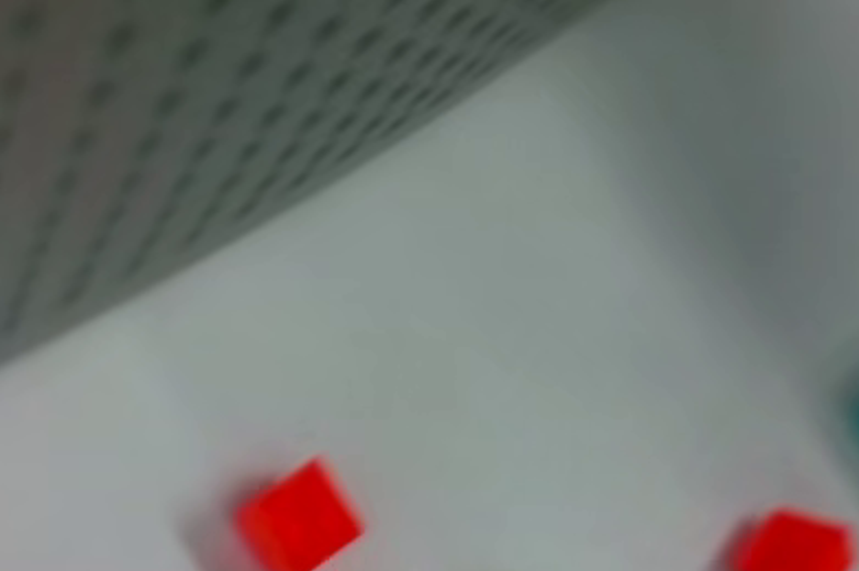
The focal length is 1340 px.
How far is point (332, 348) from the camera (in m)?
0.254
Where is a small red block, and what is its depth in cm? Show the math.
Position in the image: (297, 521)
Edge pixels: (252, 552), (342, 496)
Size in pixels = sqrt((342 - 252)**2 + (552 - 496)**2) = 106 px
Physical size ~ 1.9 cm
Depth = focal length * physical size / size in pixels = 1340 * 1.9 / 106 = 24.0 cm
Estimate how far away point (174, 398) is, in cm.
24.1
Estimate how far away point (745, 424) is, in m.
0.281
